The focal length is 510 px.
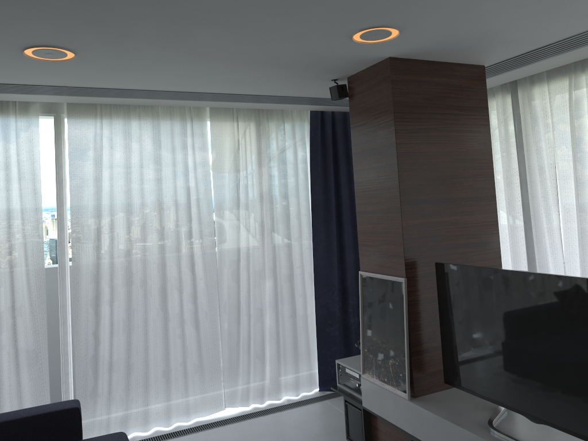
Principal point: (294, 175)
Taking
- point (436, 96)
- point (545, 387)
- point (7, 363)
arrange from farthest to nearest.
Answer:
point (7, 363) → point (436, 96) → point (545, 387)

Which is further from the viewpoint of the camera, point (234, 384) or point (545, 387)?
point (234, 384)

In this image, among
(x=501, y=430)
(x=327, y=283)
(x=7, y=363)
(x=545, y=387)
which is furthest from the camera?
(x=327, y=283)

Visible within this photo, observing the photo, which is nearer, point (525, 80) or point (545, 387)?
point (545, 387)

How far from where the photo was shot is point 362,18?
245 cm

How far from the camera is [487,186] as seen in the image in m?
3.37

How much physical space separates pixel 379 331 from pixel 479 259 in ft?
2.63

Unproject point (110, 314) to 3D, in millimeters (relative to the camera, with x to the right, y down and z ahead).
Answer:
(-1397, 1064, 3862)

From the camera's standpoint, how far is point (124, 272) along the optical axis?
3.93m

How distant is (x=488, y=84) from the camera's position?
4.06 m

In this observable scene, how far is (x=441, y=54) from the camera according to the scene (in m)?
3.13

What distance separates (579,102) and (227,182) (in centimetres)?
278

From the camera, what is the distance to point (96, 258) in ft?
12.5

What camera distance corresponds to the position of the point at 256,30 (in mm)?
2515

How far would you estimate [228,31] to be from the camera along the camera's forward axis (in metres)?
2.52

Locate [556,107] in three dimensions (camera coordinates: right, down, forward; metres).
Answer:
(1.95, -0.51, 3.77)

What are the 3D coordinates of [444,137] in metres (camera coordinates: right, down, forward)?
(0.96, -0.24, 3.25)

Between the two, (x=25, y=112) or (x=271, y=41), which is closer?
(x=271, y=41)

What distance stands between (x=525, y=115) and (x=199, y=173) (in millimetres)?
2667

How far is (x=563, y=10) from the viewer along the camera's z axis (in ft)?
8.20

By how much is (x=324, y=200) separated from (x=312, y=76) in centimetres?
157

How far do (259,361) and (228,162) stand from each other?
1.73 metres

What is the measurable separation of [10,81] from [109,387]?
7.57 feet
